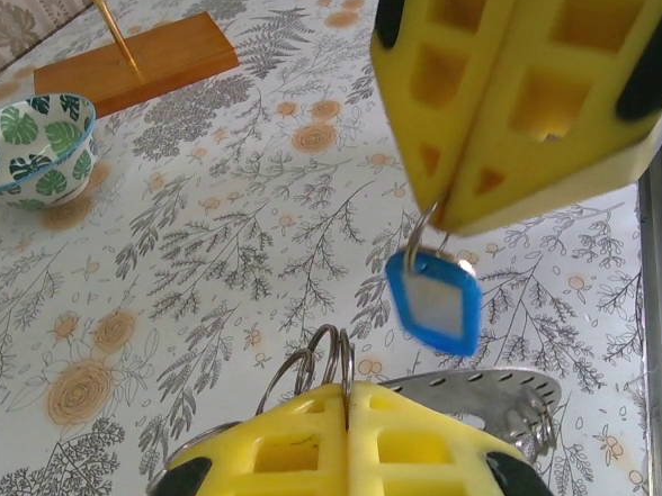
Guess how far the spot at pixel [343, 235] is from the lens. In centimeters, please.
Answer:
31.5 cm.
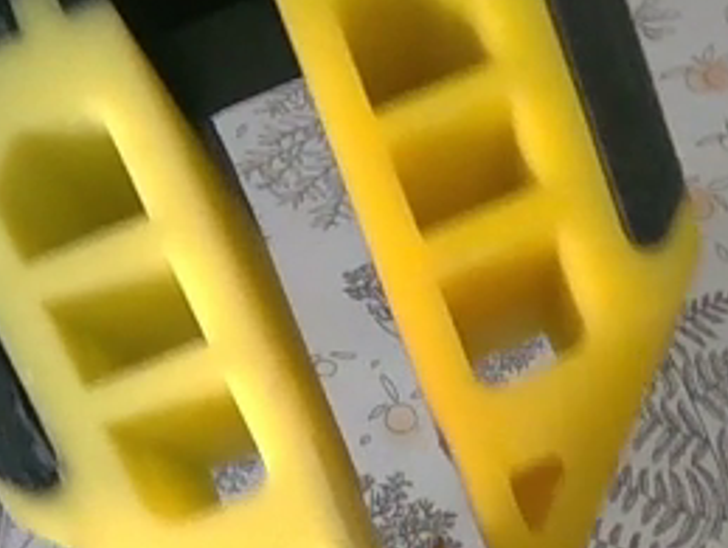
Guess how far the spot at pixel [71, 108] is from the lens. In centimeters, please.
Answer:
9.1 cm.
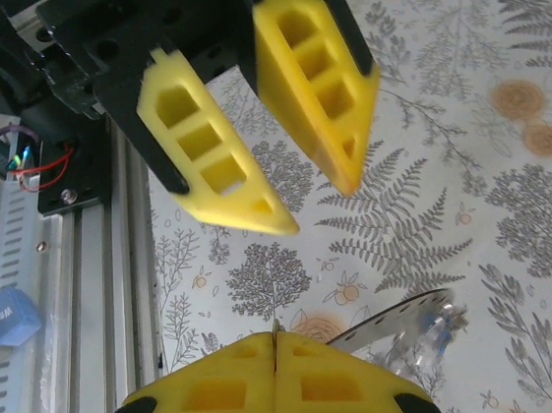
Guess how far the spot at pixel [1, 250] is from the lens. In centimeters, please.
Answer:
34.8 cm.
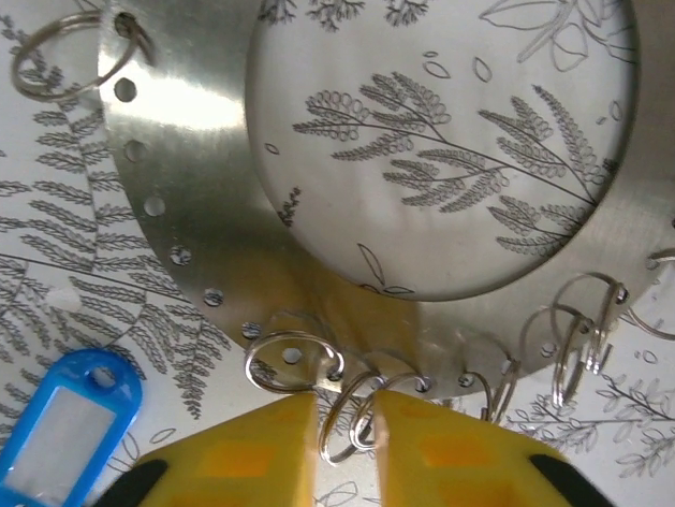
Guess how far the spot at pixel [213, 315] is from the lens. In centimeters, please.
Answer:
9.7 cm.
